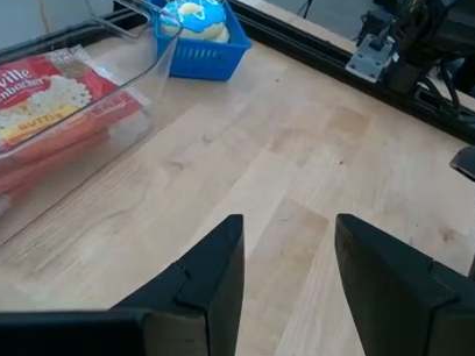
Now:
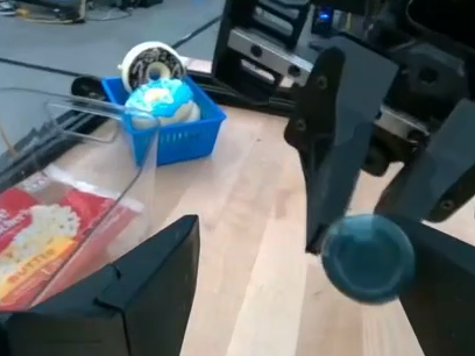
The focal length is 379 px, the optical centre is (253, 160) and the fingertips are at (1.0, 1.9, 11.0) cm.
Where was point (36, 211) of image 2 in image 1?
[55, 79]
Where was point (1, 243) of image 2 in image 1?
[19, 97]
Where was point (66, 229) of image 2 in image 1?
[77, 102]
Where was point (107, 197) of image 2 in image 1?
[120, 85]
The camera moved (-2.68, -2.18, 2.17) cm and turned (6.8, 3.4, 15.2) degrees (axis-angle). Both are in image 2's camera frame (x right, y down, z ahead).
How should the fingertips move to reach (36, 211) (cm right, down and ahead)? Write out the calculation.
Same point in image 1: (55, 79)
Lens distortion: small
With the camera's turn undone = (55, 79) rotated by (-6.8, -3.4, -15.2) degrees = (19, 181)
Shift in y = 181 - 211 = -30 px
Pixels from centre = 181 - 160 = 21 px
Depth = (focal length * move down - pixels from centre * move ahead) / shift = (379 * (-2.18) - 21 * 2.17) / (-30) = (-826.22 - 45.57) / (-30) = -871.79 / (-30) = 29.1 cm
Right of the camera = (x - centre x) * depth / focal length = (36 - 253) * 29.1 / 379 = -16.7 cm
Down from the camera = (y - centre y) * depth / focal length = (211 - 160) * 29.1 / 379 = 3.9 cm
From the fingertips = (right, down, depth) - fingertips = (-16.7, 3.9, 29.1) - (1.0, 1.9, 11.0) = (-17.7, 2.0, 18.1) cm
If I closed now, would that point be between the fingertips? no
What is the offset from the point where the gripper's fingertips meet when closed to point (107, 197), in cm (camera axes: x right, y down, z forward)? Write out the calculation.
Same point in image 1: (120, 85)
Lens distortion: small
With the camera's turn undone = (120, 85) rotated by (-6.8, -3.4, -15.2) degrees = (87, 170)
Shift in y = 170 - 197 = -27 px
Pixels from centre = 170 - 160 = 10 px
Depth = (focal length * move down - pixels from centre * move ahead) / shift = (379 * (-2.18) - 10 * 2.17) / (-27) = (-826.22 - 21.7) / (-27) = -847.92 / (-27) = 31.4 cm
Right of the camera = (x - centre x) * depth / focal length = (107 - 253) * 31.4 / 379 = -12.1 cm
Down from the camera = (y - centre y) * depth / focal length = (197 - 160) * 31.4 / 379 = 3.1 cm
From the fingertips = (right, down, depth) - fingertips = (-12.1, 3.1, 31.4) - (1.0, 1.9, 11.0) = (-13.1, 1.2, 20.4) cm
If I closed now, would that point be between the fingertips? no
